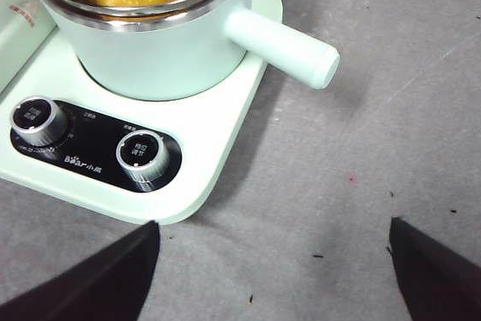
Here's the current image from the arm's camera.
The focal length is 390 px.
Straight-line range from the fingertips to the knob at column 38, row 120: 236 millimeters.
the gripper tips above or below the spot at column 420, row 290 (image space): Above.
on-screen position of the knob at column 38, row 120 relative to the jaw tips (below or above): Above.
